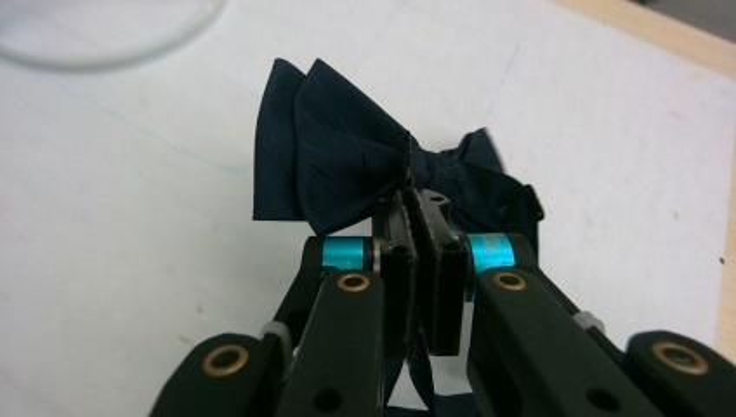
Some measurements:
(1) In the actual world, the spot at <634, 221> is how far from the spot at <207, 235>?
Options: 46.4 cm | 19.0 cm | 72.4 cm | 29.7 cm
Solution: 19.0 cm
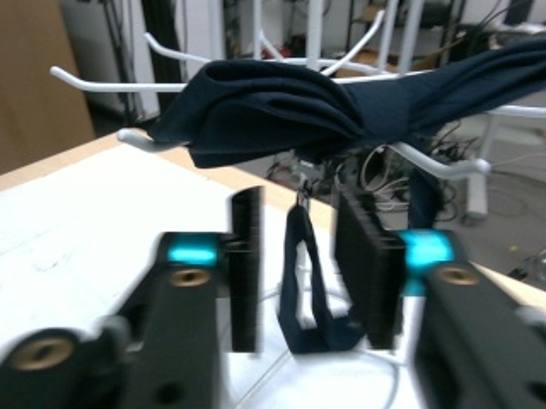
(2) In the actual world, the spot at <48, 268> is how far from the spot at <36, 17>?
Options: 1553.2 cm | 170.4 cm | 356.0 cm | 743.6 cm
Solution: 170.4 cm
